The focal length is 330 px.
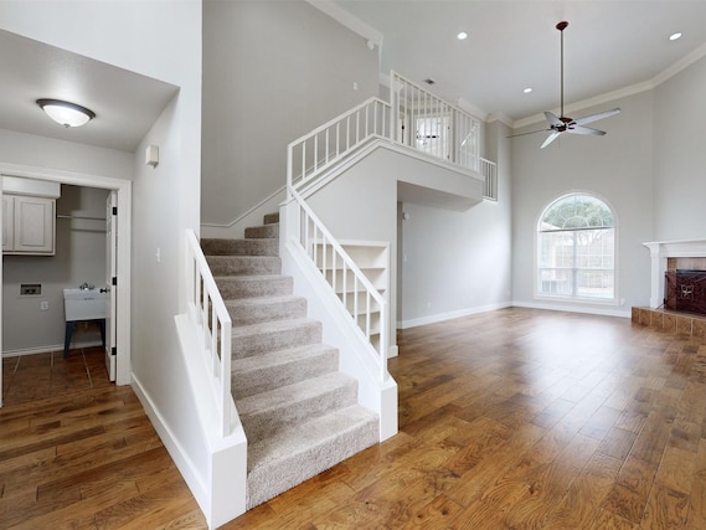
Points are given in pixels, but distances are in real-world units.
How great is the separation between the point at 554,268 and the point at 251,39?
7.52 m

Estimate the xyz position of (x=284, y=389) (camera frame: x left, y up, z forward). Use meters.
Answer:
(0.45, -0.82, 2.22)

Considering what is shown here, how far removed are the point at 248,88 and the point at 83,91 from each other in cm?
221

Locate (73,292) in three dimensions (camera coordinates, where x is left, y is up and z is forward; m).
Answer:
(3.56, -0.35, 4.39)

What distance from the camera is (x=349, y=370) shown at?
2447mm

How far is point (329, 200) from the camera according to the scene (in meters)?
3.47

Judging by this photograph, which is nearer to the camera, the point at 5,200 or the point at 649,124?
the point at 5,200

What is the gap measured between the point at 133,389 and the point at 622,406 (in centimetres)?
430

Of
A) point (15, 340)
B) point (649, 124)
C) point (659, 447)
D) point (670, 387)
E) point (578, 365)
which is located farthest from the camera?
point (649, 124)

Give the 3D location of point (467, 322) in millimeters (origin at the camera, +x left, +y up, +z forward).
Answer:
(-2180, -1084, 6250)

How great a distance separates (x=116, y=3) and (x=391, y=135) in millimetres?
2733

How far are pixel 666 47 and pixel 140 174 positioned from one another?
7.81 meters

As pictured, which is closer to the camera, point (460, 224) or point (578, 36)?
point (578, 36)

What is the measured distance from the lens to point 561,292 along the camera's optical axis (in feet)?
24.8

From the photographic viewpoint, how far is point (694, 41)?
504 centimetres

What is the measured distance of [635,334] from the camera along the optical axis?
5.12 m

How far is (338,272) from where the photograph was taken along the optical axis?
377 centimetres

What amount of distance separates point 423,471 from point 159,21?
121 inches

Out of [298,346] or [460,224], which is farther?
[460,224]

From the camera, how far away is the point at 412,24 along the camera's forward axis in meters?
4.91

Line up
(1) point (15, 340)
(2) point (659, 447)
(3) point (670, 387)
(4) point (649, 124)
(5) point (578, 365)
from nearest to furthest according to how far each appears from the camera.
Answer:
(2) point (659, 447), (3) point (670, 387), (5) point (578, 365), (1) point (15, 340), (4) point (649, 124)

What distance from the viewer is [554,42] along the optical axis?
5.19m

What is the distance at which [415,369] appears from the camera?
3602 mm
